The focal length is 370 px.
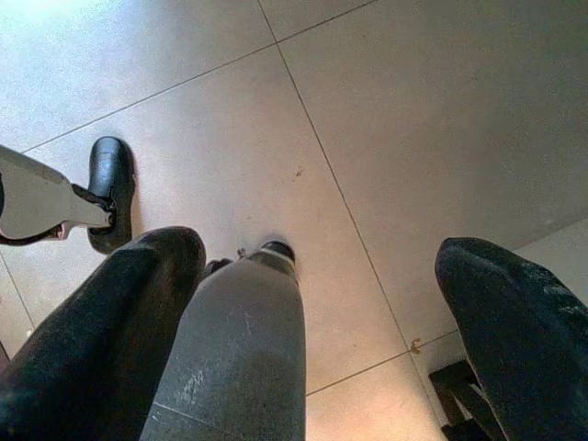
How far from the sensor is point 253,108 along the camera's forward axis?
0.611 metres

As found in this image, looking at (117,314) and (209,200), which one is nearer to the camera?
(117,314)

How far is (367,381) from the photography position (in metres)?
0.658

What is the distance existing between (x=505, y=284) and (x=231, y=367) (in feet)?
0.300

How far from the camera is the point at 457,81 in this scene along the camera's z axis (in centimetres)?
61.0

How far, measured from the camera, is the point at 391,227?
630 millimetres

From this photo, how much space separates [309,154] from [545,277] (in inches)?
22.04

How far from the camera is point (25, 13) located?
0.598 meters

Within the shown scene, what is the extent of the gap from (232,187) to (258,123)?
0.377 ft

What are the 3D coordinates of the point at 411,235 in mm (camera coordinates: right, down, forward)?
(202, 31, 632)

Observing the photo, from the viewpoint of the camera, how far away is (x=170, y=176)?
0.623 m

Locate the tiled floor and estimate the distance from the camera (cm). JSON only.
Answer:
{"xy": [386, 100], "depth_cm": 61.0}

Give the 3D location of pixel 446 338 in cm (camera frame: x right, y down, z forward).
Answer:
(27.4, 21.5, 65.5)

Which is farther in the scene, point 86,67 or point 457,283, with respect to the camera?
point 86,67

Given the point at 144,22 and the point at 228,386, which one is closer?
the point at 228,386

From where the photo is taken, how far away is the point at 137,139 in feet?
2.026

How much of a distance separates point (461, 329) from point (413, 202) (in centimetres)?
56.4

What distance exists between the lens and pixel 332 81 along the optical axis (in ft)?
1.989
